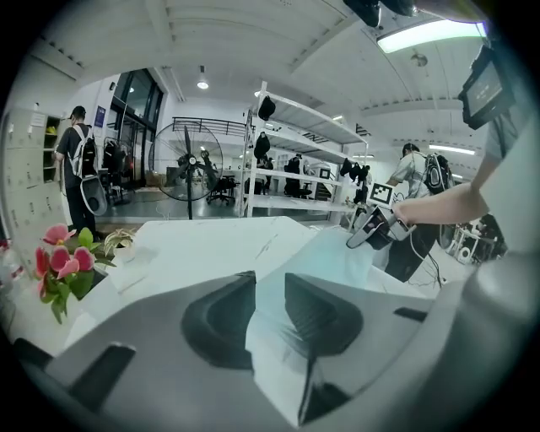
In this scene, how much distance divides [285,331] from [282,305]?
4.8 centimetres

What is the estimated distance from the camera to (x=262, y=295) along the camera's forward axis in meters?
0.217

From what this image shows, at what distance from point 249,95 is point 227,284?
750.5 centimetres

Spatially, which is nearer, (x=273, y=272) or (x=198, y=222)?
(x=273, y=272)

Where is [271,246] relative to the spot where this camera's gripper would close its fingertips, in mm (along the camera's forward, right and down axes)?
(288, -4, 54)

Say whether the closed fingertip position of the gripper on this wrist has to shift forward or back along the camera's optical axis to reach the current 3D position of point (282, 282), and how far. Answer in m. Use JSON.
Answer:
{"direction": "forward", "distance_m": 0.144}

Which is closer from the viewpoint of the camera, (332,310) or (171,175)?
(332,310)

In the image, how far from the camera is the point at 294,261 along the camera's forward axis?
1.064 feet

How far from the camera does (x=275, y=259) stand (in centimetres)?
33.6

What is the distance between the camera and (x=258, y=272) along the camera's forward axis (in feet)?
0.917

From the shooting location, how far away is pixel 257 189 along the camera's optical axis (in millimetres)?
2838

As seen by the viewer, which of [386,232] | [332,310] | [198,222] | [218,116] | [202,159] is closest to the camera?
[332,310]

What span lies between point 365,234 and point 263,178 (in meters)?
2.701

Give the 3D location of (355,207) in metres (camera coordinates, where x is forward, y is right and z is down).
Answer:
(2.088, 1.570, -0.110)

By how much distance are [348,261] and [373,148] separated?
20.034 feet

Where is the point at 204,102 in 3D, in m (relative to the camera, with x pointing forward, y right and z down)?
(4.698, -3.220, -5.463)

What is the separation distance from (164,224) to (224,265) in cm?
34.9

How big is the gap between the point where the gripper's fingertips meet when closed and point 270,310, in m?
0.138

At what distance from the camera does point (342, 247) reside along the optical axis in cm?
31.4

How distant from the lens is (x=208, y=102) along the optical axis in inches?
187.88

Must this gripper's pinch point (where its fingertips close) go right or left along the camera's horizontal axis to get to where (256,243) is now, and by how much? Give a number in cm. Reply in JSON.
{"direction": "left", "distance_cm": 5.3}

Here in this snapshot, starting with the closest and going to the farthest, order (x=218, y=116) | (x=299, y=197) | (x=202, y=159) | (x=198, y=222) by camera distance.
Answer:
(x=198, y=222) → (x=202, y=159) → (x=299, y=197) → (x=218, y=116)

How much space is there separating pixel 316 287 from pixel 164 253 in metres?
0.370

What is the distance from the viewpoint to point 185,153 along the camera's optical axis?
3.360ft

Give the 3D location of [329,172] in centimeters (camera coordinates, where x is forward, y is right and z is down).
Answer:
(185.3, 93.4, -63.9)

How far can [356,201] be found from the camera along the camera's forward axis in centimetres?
200.7

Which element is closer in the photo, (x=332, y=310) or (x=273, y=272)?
(x=332, y=310)
